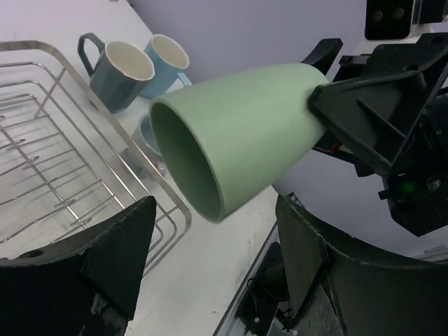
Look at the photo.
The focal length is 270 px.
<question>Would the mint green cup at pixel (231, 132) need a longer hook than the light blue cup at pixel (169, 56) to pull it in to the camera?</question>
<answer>no</answer>
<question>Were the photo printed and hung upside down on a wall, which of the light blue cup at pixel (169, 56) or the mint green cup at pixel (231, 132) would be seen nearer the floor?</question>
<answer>the light blue cup</answer>
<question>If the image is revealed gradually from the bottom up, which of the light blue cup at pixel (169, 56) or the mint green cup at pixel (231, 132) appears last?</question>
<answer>the light blue cup</answer>
